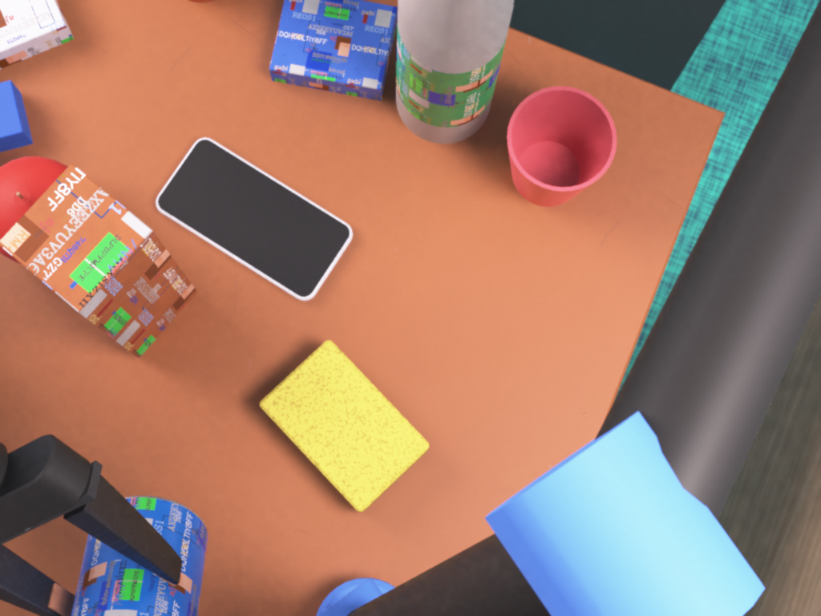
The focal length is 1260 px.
Query: the camera and the cup at <559, 144> less than 600 mm apart?
Result: no
Query: the camera and the box at <334, 46> less than 2100 mm apart?
Result: yes
Query: the camera and the sponge at <345, 426> less than 2100 mm apart?
Result: yes
Query: the camera and the phone at <254, 219> less than 2000 mm apart?
Result: yes
Query: the camera and the point at <143, 269> less than 390 mm apart?
Result: no
Query: the camera and the point at <625, 85> less than 600 mm apart?
Result: no
